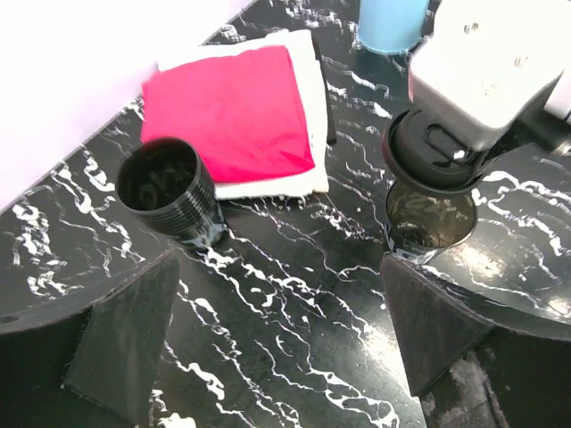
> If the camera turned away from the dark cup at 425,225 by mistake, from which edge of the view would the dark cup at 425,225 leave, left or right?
right
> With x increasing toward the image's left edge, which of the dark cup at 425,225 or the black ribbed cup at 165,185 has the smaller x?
the dark cup
